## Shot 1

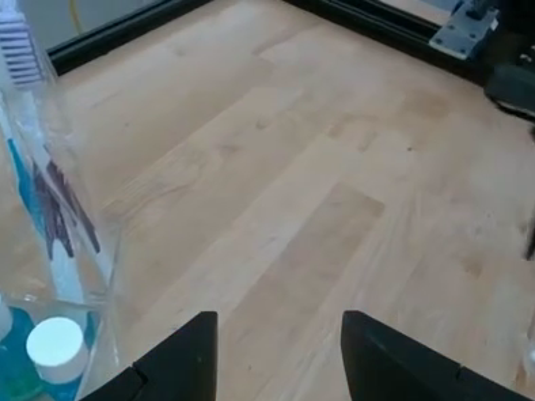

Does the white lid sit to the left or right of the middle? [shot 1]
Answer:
Left.
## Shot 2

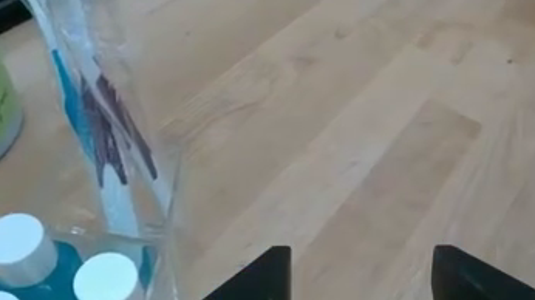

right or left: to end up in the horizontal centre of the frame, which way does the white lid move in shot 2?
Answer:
Right.
